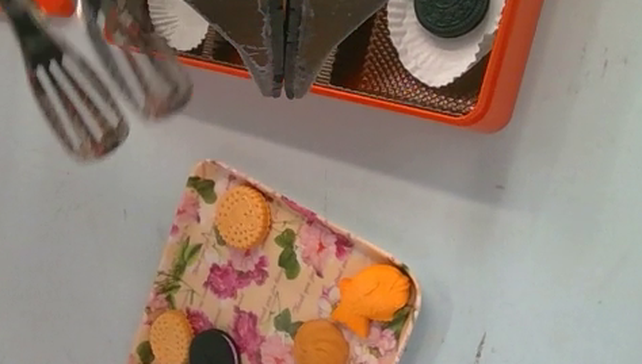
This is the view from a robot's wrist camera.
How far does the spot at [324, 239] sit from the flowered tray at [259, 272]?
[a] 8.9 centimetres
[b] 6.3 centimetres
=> b
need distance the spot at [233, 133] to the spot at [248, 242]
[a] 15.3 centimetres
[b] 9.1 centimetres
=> b
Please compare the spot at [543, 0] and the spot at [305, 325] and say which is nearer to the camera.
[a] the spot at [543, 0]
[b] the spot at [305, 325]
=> a
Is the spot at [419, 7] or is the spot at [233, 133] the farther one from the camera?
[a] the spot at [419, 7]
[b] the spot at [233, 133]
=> b
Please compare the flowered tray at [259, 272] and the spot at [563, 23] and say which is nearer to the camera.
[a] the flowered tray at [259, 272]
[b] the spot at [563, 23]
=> b
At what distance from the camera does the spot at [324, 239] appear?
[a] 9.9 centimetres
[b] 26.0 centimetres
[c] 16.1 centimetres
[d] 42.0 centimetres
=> d
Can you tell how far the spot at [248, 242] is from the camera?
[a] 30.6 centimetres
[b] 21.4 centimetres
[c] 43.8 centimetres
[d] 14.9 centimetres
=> c
